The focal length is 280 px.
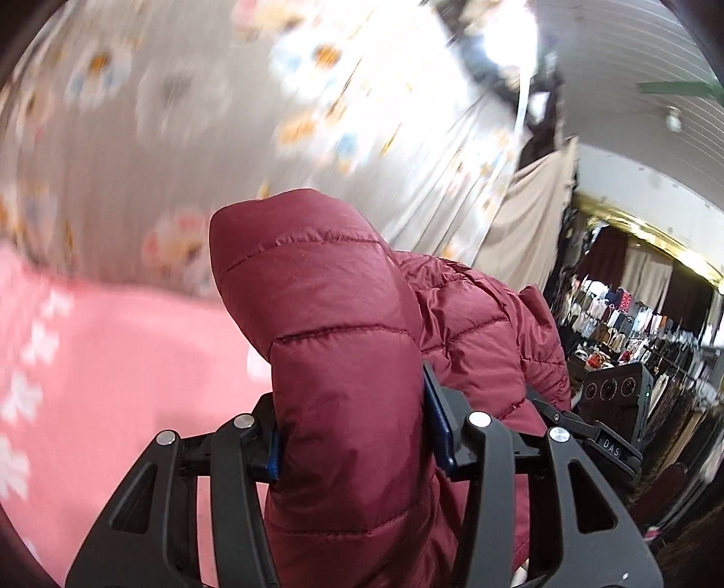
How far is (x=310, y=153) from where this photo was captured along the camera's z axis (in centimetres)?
62.4

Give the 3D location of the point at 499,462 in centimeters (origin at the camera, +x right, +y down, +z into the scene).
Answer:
(3.6, 4.4, 5.7)

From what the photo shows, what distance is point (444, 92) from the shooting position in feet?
2.327

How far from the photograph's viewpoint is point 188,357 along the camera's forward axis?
0.533 m

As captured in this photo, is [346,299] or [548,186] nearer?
[346,299]

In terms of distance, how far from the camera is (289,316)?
0.279ft

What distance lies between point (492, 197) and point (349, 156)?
2.135 ft

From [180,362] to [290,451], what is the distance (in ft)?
1.915

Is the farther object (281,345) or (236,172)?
(236,172)

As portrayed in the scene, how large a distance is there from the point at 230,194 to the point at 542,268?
51.18 inches

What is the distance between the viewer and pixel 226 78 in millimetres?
394

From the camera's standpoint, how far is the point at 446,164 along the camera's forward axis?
0.886 m

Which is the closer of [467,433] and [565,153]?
[467,433]

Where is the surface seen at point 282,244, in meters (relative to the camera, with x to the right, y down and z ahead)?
(-0.028, -0.018, 0.096)

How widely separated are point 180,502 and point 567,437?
0.114 meters

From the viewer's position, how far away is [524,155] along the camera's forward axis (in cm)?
100.2

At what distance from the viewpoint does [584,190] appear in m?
1.948

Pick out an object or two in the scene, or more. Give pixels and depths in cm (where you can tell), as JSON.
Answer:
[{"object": "grey floral curtain", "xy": [150, 135], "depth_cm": 37.4}, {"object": "pink patterned cloth", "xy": [118, 362]}]
